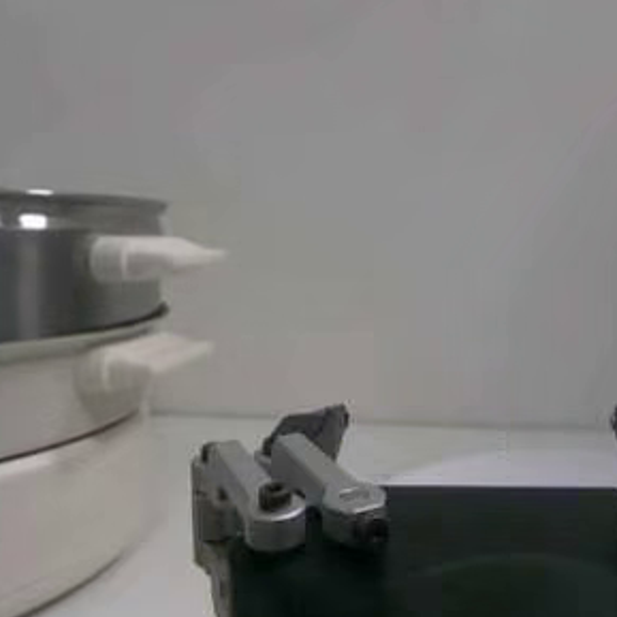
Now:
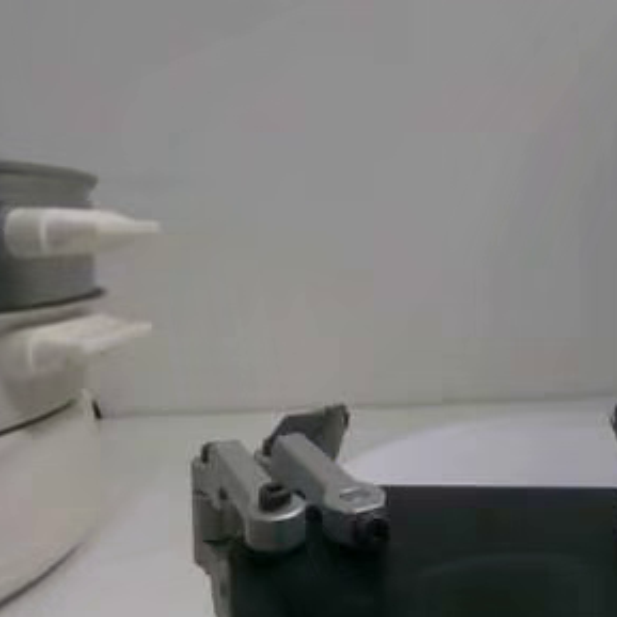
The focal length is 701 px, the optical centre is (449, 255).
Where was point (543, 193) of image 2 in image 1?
[583, 232]
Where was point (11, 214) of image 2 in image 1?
[97, 243]
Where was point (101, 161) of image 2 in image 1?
[162, 179]
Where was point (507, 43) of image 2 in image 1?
[558, 85]
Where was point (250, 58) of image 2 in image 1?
[310, 85]
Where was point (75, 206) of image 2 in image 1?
[151, 233]
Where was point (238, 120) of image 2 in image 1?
[294, 143]
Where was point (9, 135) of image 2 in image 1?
[79, 143]
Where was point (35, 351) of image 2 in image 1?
[109, 368]
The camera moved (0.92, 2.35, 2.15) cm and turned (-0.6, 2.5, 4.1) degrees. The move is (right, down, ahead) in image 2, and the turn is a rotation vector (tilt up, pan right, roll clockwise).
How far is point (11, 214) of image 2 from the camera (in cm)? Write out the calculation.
Match in image 1: (97, 243)
Lens distortion: small
With the camera's turn undone = (97, 243) rotated by (0.6, -2.5, -4.1) degrees = (58, 262)
Parallax in y = 262 - 214 = 48 px
Pixels from centre = 262 - 255 = 7 px
Depth = (focal length * move down - pixels from centre * move ahead) / parallax = (701 * 2.35 - 7 * 2.15) / 48 = (1647.35 - 15.05) / 48 = 1632.3 / 48 = 34.0 cm
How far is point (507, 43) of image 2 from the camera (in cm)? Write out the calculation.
Match in image 1: (558, 85)
Lens distortion: small
With the camera's turn undone = (558, 85) rotated by (0.6, -2.5, -4.1) degrees = (515, 72)
Parallax in y = 72 - 43 = 29 px
Pixels from centre = 72 - 255 = -183 px
Depth = (focal length * move down - pixels from centre * move ahead) / parallax = (701 * 2.35 - (-183) * 2.15) / 29 = (1647.35 - (-393.45)) / 29 = 2040.8 / 29 = 70.4 cm
